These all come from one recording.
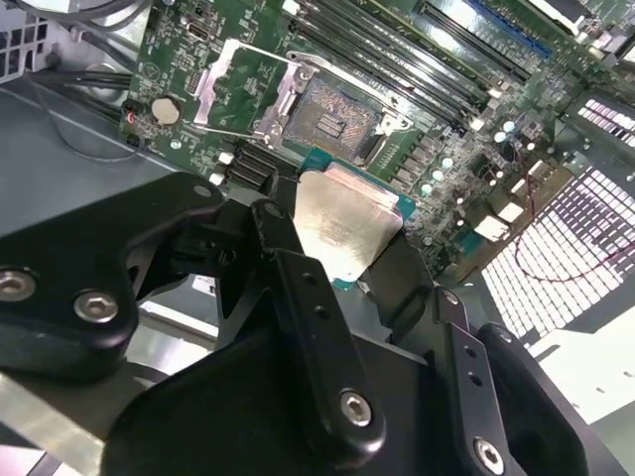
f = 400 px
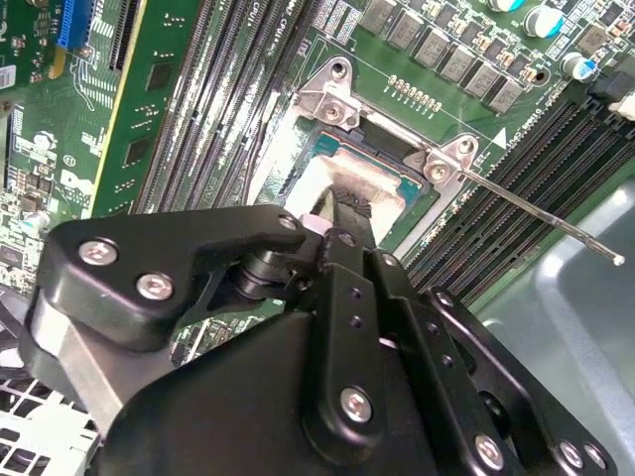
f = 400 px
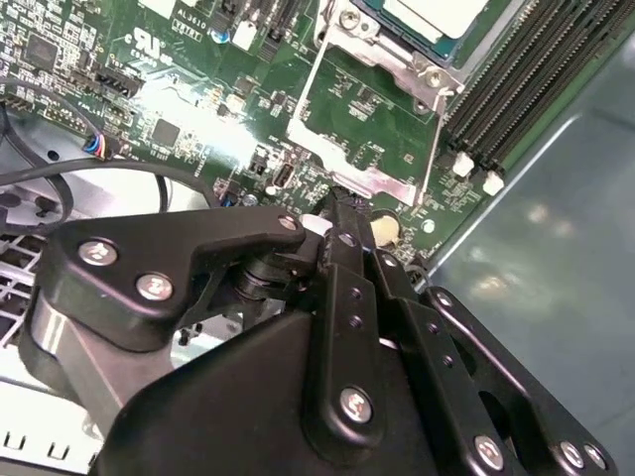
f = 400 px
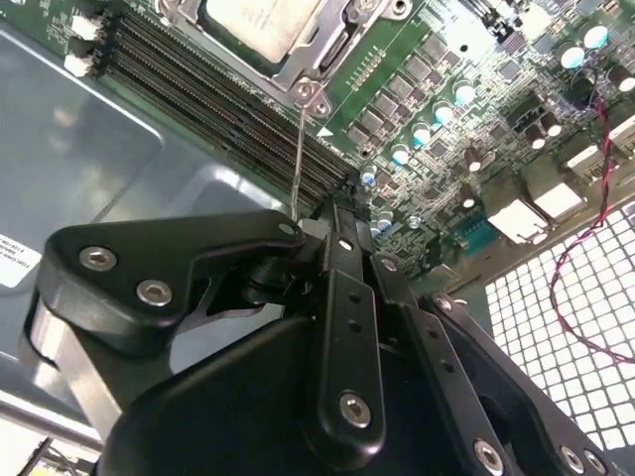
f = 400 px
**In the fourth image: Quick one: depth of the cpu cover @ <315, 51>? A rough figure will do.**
About 17 cm

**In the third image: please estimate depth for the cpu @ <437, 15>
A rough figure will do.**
About 16 cm

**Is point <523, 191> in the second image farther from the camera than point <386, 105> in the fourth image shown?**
Nope

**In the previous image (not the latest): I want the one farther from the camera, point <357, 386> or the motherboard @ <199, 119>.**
The motherboard @ <199, 119>

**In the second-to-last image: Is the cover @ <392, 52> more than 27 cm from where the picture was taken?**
Nope

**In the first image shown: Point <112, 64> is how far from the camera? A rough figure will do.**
About 29 cm

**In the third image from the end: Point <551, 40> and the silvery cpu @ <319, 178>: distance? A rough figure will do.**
About 9 cm

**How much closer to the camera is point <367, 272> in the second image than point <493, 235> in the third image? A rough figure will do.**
8 cm

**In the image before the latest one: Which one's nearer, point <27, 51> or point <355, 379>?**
Point <355, 379>

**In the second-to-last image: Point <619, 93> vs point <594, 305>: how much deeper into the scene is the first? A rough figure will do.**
About 3 cm

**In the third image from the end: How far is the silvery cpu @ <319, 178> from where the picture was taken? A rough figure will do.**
About 15 cm

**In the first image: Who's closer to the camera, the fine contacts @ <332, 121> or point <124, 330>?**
Point <124, 330>

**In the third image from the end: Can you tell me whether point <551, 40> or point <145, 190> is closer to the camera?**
Point <551, 40>

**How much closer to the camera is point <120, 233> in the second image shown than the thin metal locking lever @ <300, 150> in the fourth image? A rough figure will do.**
13 cm

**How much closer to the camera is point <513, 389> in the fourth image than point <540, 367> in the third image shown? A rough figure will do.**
6 cm

